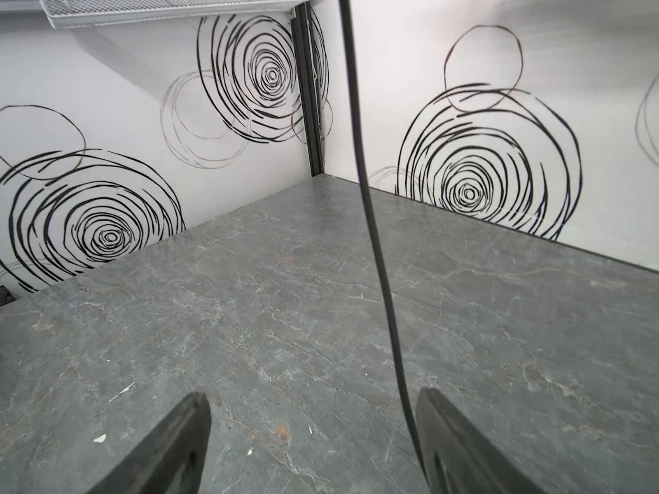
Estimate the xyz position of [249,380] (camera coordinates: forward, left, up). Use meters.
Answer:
(0.282, 0.084, -0.130)

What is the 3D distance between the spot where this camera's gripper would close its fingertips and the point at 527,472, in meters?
0.21

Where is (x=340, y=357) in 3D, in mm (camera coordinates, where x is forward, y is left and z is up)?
(297, -11, -110)

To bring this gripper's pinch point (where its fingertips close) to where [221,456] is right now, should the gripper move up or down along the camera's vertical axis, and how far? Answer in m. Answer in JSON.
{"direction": "down", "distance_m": 0.116}

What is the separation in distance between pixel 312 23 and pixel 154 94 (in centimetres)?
40.6

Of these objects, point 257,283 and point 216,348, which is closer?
point 216,348

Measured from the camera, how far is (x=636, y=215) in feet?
1.25

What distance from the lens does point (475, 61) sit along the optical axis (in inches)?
17.88

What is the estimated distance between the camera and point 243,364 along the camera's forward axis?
29.9 cm

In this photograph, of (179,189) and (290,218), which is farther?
(179,189)

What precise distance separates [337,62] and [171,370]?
2.251ft

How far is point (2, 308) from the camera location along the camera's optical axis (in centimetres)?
42.2

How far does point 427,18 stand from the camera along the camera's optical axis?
1.576 feet

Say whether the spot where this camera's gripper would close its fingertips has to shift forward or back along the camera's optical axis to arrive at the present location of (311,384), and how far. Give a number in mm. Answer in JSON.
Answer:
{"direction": "forward", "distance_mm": 180}

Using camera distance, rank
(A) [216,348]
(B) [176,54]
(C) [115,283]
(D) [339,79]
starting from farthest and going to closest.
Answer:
(D) [339,79], (B) [176,54], (C) [115,283], (A) [216,348]

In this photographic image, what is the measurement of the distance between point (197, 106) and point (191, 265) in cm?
34.4

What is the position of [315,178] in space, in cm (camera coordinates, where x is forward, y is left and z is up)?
(75.1, 4.1, 17.4)

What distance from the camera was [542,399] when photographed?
24.7 centimetres

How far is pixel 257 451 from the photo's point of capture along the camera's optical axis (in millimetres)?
230

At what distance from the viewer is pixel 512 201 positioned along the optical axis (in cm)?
48.6

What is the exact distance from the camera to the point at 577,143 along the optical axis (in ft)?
1.31

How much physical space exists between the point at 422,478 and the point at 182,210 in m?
0.64

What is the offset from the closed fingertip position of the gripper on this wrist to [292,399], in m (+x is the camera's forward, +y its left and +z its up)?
(0.169, 0.029, -0.087)

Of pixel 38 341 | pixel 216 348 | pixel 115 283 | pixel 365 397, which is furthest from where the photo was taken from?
pixel 115 283

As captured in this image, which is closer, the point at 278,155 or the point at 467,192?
the point at 467,192

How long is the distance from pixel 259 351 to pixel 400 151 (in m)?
0.50

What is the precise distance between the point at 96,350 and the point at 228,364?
0.609 ft
